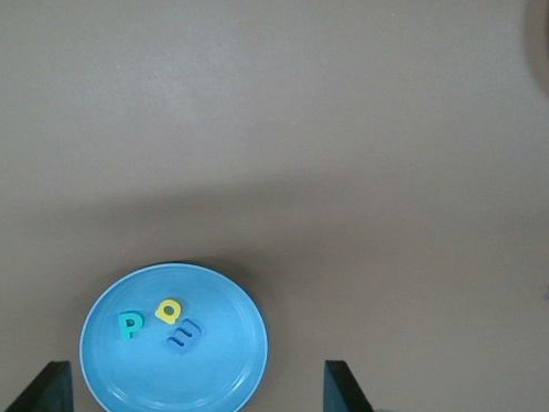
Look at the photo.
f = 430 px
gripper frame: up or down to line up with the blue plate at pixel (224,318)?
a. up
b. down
b
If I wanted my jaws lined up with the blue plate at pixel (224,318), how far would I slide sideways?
Right: 0.8 cm.
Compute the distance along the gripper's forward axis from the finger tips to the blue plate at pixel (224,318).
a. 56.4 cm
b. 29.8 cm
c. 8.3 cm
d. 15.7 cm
b
